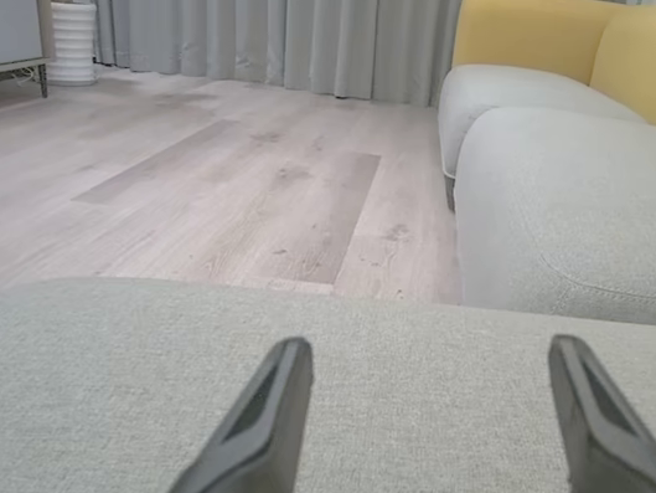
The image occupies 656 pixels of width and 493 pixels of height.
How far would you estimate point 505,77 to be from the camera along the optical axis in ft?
6.848

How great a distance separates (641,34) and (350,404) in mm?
2208

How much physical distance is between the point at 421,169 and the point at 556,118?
964mm

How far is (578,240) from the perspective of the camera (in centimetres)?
65.3

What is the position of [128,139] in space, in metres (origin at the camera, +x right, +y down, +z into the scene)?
(-0.683, -0.365, 2.297)

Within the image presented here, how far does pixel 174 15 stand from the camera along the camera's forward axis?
3.680 m

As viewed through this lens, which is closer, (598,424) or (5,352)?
(598,424)

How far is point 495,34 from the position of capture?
2675 mm

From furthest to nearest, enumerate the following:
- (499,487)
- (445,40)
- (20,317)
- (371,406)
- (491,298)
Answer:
(445,40) > (491,298) > (20,317) > (371,406) > (499,487)

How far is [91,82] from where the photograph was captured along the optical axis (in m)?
3.244

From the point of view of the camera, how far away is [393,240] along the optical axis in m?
1.556

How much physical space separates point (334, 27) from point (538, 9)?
1325 mm

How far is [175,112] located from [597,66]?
180.2cm

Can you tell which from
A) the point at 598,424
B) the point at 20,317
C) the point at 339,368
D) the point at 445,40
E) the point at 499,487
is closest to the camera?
the point at 598,424

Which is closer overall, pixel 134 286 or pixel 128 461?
pixel 128 461

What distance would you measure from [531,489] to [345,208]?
61.16 inches

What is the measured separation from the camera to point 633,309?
0.566 m

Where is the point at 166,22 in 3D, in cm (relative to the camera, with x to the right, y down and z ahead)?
(-87.8, -123.8, 369.9)

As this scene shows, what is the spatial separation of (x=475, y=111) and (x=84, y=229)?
104.8cm

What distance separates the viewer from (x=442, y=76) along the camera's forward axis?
11.740ft

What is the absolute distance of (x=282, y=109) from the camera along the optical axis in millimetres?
3079

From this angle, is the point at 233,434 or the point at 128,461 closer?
the point at 233,434

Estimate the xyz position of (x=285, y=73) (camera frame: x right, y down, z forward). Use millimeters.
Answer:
(-225, -986, 3699)
